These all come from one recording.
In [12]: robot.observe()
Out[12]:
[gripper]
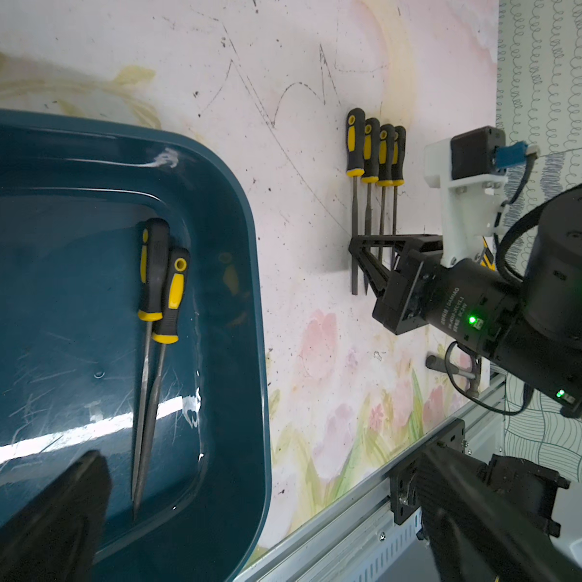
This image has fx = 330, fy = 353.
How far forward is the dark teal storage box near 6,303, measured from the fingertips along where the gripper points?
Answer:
0.090 m
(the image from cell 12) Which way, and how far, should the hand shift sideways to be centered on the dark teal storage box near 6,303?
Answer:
left: 0.138 m
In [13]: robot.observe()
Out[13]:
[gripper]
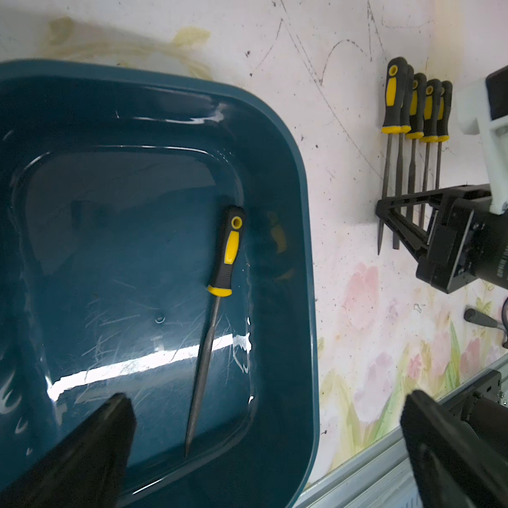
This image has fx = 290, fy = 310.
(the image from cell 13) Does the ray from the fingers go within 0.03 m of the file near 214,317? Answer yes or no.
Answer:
no
